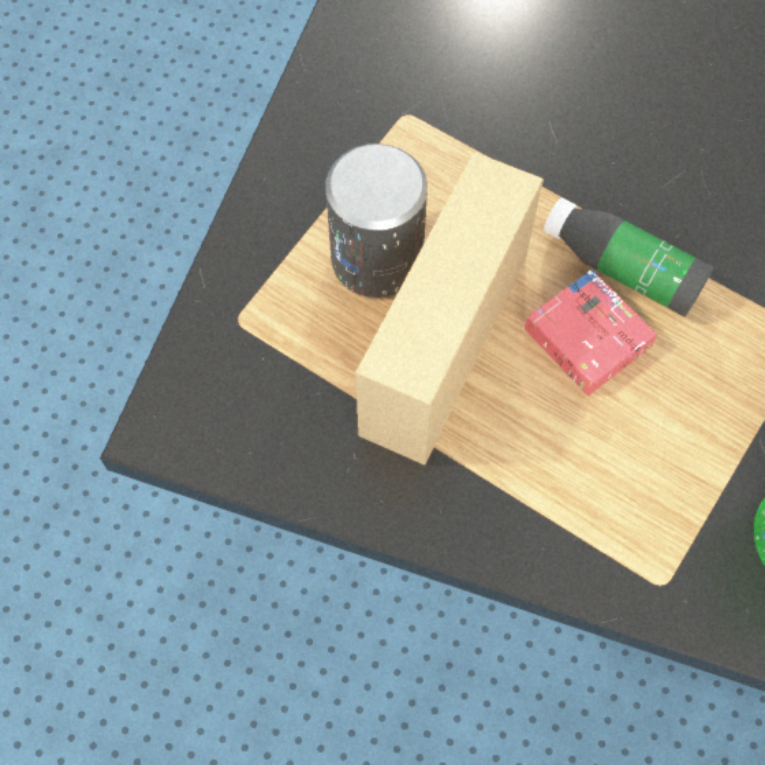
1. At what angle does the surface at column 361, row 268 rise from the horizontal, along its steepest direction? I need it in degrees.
Roughly 90 deg.
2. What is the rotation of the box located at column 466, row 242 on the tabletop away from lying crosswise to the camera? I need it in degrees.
Roughly 65 deg.
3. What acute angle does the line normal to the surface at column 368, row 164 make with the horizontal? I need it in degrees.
Roughly 90 deg.
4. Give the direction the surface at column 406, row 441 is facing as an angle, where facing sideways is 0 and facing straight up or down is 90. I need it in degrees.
Roughly 0 deg.
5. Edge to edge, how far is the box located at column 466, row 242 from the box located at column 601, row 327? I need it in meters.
Roughly 0.023 m.
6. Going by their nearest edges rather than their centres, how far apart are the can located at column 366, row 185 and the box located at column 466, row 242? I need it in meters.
Roughly 0.016 m.
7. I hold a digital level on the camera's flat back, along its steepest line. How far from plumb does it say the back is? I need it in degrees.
Roughly 66 deg.
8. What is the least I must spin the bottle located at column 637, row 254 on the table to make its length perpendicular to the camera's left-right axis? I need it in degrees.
Roughly 57 deg.
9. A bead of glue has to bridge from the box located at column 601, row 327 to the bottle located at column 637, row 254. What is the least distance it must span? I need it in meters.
Roughly 0.005 m.
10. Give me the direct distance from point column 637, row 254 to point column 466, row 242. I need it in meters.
Roughly 0.158 m.
